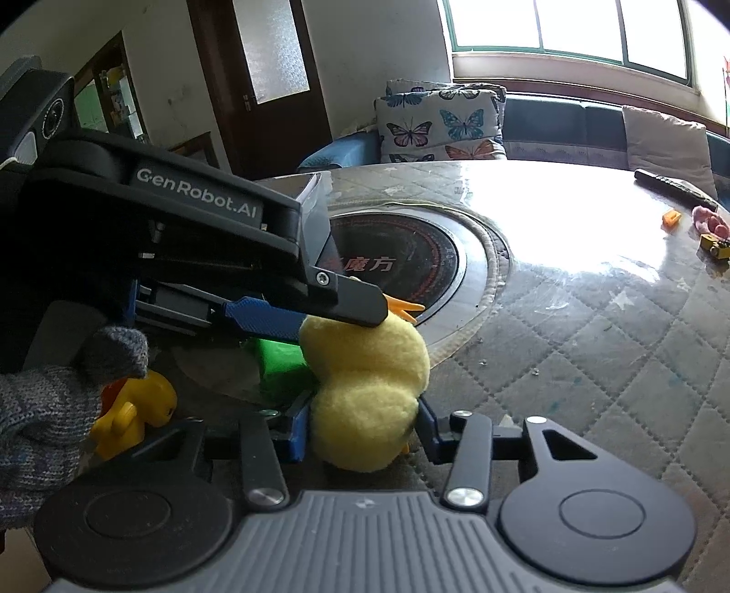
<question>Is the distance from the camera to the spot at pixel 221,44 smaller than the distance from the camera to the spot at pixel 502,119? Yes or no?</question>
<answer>No.</answer>
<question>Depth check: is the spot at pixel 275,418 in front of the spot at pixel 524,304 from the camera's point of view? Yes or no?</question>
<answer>Yes.</answer>
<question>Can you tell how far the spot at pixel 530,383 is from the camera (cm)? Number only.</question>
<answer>17</answer>
